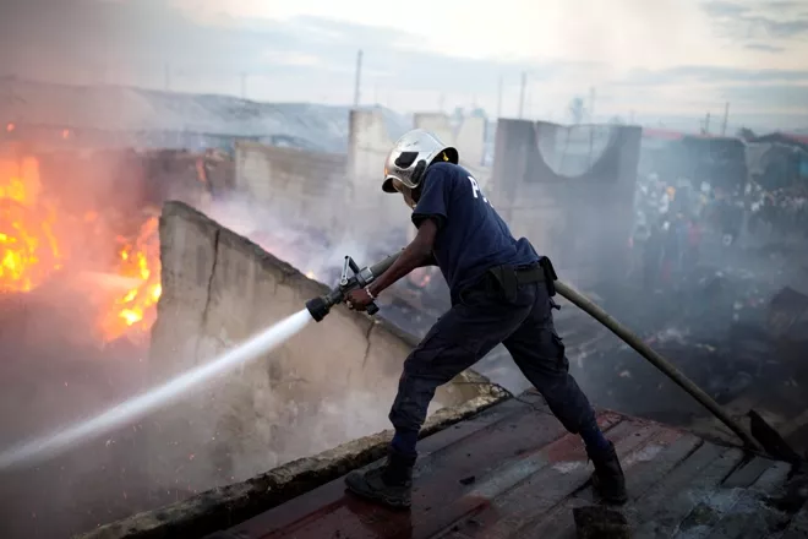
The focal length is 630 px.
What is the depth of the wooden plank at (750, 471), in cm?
361.9
